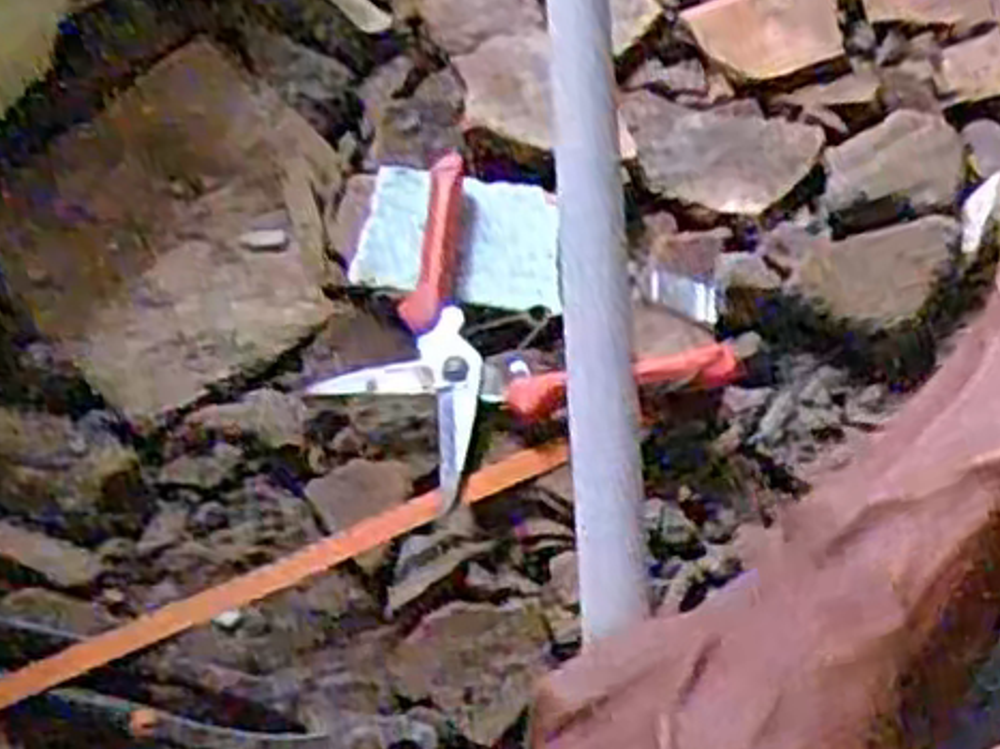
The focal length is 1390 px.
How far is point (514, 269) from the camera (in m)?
0.576
